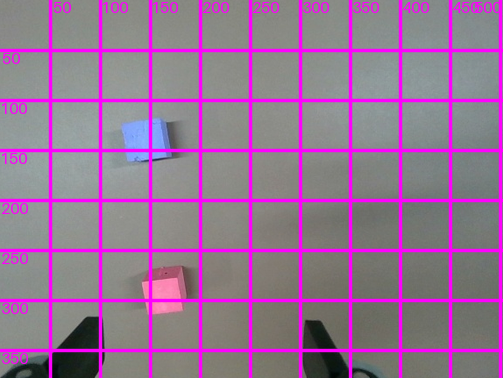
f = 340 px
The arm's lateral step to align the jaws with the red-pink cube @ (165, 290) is 8.9 cm left.
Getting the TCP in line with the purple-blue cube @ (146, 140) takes 11.1 cm left and 13.8 cm up.
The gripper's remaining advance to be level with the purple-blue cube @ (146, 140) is 36.8 cm.
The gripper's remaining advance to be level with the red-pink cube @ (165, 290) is 38.6 cm.
